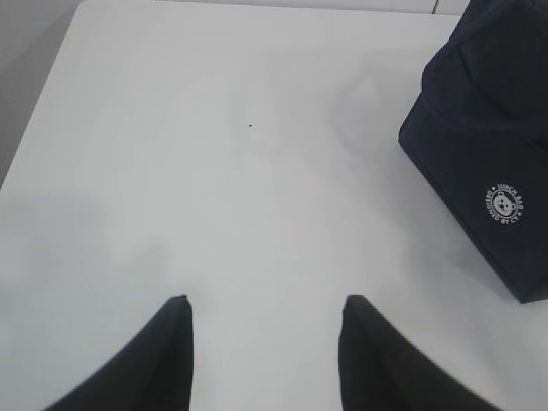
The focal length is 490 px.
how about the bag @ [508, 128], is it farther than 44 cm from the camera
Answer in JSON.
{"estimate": false}

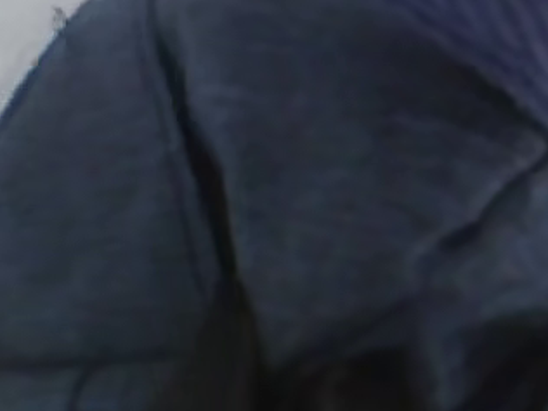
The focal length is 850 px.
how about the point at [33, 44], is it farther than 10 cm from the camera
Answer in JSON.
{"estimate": true}

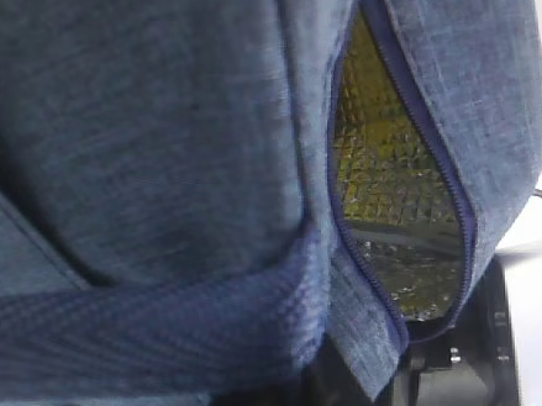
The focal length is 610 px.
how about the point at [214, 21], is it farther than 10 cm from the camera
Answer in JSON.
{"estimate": false}

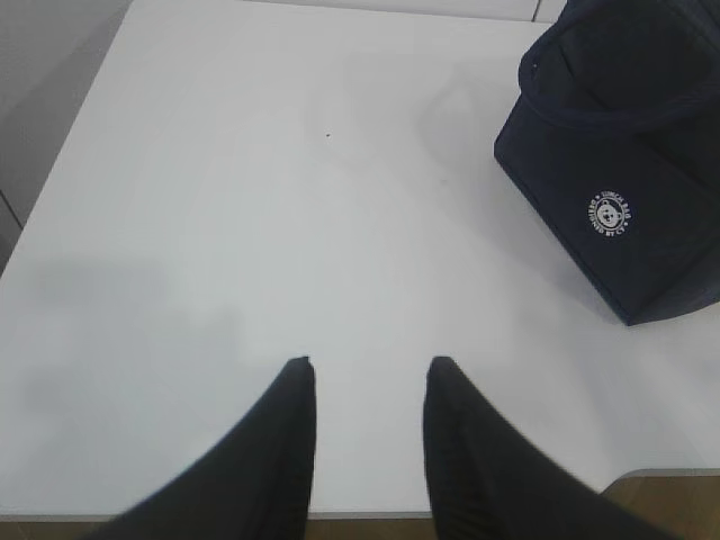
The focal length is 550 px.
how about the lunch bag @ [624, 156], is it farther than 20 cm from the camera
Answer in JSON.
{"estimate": true}

